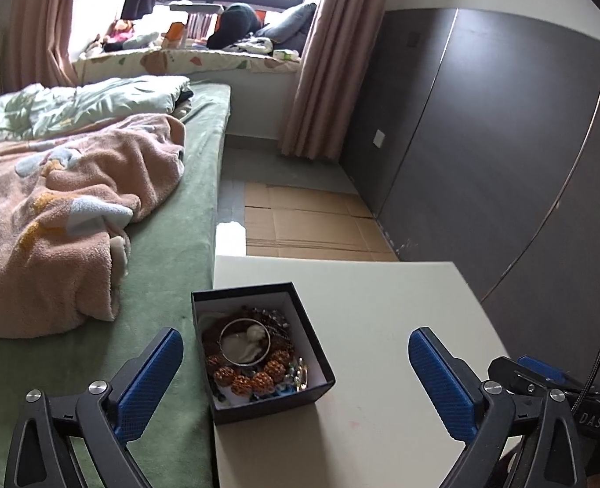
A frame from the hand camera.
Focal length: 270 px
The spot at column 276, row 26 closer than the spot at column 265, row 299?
no

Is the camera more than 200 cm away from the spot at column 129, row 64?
no

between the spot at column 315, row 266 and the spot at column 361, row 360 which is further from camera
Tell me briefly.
That would be the spot at column 315, row 266.

